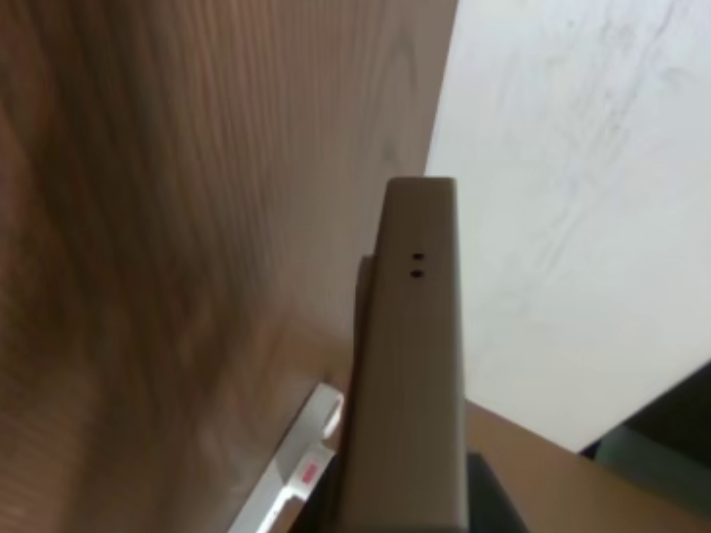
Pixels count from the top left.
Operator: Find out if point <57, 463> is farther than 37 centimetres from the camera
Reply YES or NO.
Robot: NO
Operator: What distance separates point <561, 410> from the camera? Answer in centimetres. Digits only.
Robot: 93
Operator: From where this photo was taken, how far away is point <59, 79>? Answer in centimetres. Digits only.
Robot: 17
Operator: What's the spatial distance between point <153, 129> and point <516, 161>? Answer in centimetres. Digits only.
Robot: 42
